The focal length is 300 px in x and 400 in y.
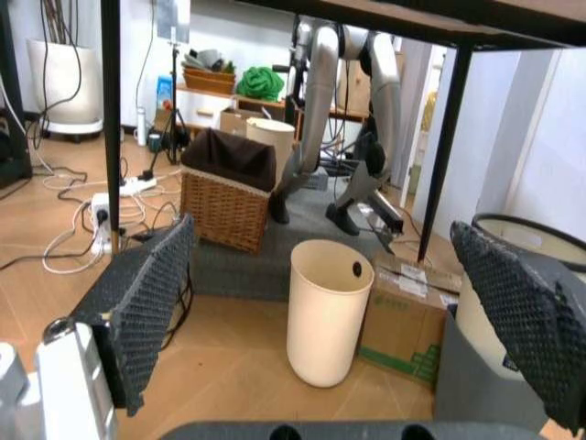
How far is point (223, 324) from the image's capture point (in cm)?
95.0

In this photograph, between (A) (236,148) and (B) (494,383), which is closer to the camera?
(B) (494,383)

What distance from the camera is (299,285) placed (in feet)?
2.42

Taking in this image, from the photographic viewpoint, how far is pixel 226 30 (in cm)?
243.7

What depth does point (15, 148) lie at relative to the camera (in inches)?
59.20

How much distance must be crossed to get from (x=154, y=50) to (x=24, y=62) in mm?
966

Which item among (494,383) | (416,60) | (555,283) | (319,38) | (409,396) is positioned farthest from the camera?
(416,60)

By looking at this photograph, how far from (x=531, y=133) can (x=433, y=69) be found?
1.06 metres

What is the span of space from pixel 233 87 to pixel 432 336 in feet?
6.46

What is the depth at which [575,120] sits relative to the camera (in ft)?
3.28

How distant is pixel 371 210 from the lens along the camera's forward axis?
1.68 meters

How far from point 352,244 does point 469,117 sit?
86.4 centimetres

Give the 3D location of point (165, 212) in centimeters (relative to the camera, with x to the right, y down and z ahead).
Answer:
(-62.9, -3.7, 149.9)

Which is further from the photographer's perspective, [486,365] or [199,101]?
[199,101]

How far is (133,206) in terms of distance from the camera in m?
1.49

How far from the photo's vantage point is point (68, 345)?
64mm

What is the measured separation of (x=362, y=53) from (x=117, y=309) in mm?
1232

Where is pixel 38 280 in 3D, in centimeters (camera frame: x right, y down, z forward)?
(-83.3, 14.4, 97.6)

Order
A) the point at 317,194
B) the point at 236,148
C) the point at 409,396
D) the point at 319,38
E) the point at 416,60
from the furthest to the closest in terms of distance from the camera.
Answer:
the point at 416,60 > the point at 317,194 > the point at 236,148 > the point at 319,38 > the point at 409,396

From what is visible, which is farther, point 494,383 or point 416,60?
point 416,60

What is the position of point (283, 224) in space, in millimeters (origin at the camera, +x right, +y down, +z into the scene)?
(-28, 7, 1323)

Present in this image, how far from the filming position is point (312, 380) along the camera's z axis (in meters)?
0.79

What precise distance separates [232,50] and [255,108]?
1.599 ft
